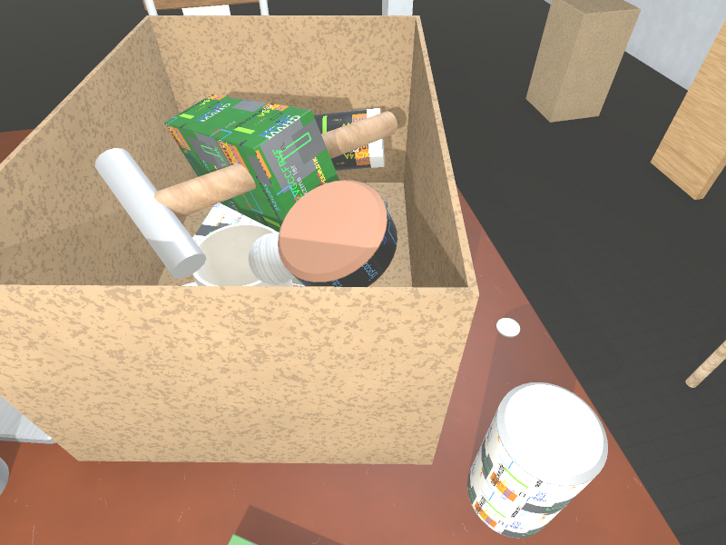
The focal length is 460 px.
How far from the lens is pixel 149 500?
1.197 feet

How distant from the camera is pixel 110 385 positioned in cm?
29.3

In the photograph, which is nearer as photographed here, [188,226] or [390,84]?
[390,84]

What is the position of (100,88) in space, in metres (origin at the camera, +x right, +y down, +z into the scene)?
(-0.235, -0.165, 0.408)

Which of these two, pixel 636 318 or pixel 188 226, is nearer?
pixel 188 226

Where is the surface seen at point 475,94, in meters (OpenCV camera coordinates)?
(0.622, -0.990, 2.528)

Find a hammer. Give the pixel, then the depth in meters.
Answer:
[204, 192], 0.354 meters

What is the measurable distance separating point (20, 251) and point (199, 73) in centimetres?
32.0

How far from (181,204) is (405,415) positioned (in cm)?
22.7

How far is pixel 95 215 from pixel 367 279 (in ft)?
0.850

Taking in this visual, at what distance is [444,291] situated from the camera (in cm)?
22.5

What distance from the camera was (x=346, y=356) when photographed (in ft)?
0.868

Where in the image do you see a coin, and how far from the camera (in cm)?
(508, 327), 47.8 cm

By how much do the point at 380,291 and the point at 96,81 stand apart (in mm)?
350

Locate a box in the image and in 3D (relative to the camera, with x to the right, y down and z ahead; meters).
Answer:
(259, 147), at (-0.077, -0.094, 0.342)

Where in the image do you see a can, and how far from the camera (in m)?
[535,459], 0.265 m

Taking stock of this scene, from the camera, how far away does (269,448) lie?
363 millimetres

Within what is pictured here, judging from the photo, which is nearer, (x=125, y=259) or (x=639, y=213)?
(x=125, y=259)

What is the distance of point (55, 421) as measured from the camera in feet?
1.090

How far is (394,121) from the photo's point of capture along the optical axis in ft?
1.558

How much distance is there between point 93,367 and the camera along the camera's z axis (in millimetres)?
277
